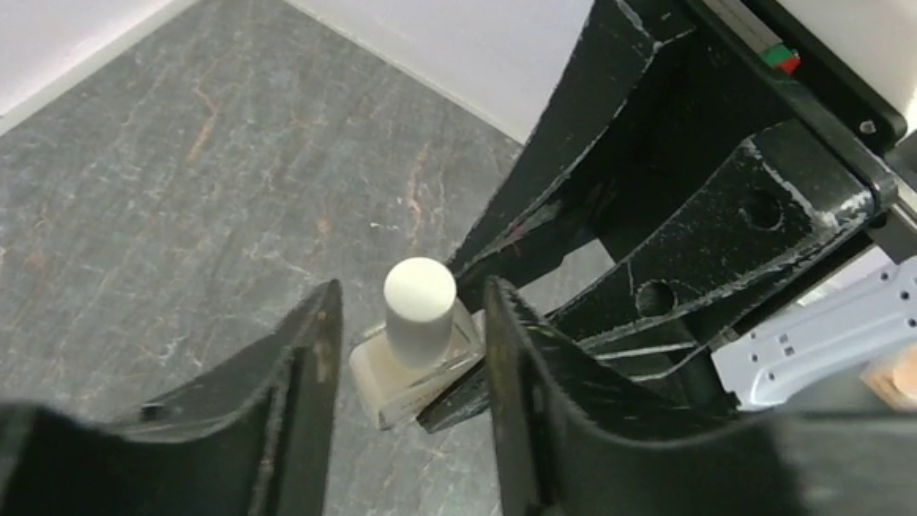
From the image, the width of the white cap seen at (420, 289) is estimated at 1.4 cm.
